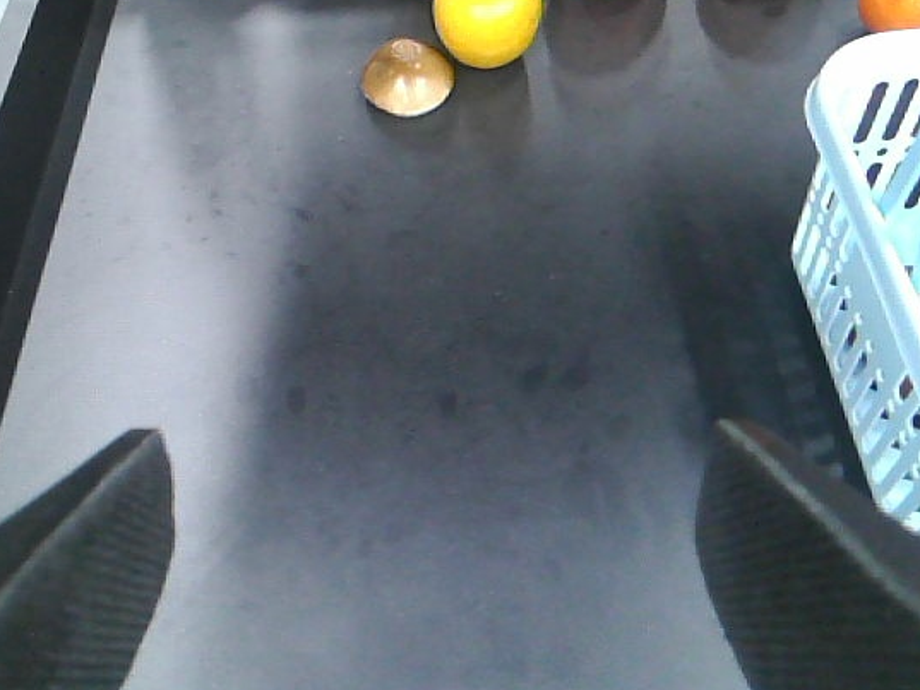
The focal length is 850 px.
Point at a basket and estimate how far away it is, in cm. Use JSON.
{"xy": [867, 273], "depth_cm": 40.7}
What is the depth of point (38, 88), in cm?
62.2
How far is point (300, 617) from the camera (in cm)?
43.2
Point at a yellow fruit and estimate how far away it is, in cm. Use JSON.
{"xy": [487, 2], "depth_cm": 60.7}
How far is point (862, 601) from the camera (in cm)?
8.3
